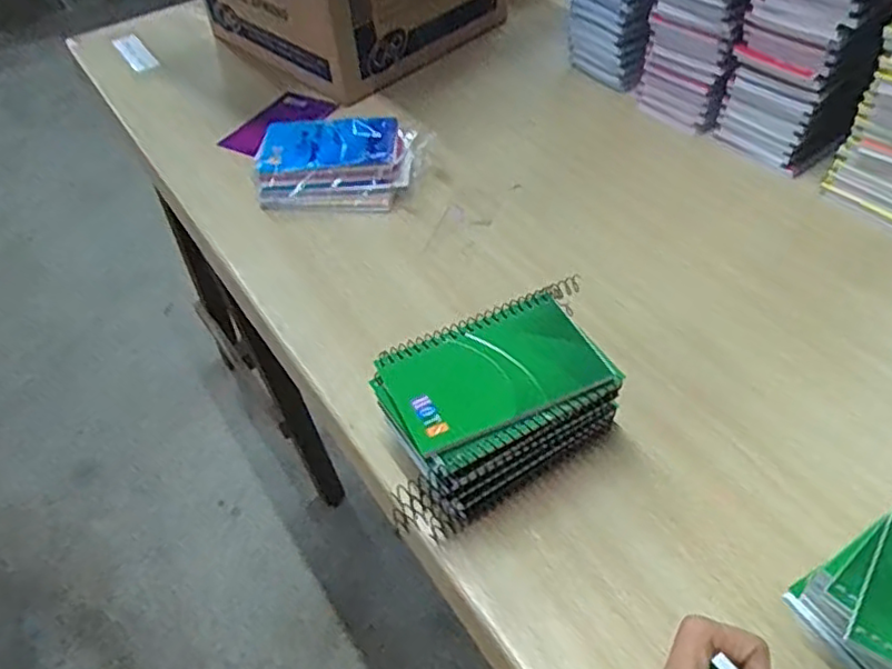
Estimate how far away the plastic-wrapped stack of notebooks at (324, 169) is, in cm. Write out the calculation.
Edges: (255, 161), (412, 161)
Physical span ≈ 15.6 cm
Apparent span = 412 − 255 = 157 px
Focal length ≈ 700 px
Distance = focal length × physical span ÷ apparent span = 700 × 15.6 ÷ 157 = 69.6 cm
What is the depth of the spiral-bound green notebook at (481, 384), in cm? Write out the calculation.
Edges: (384, 411), (585, 335)
Physical span ≈ 13.7 cm
Apparent span = √((585 − 384)² + (411 − 335)²) = 215 px
Distance = focal length × physical span ÷ apparent span = 700 × 13.7 ÷ 215 = 44.6 cm
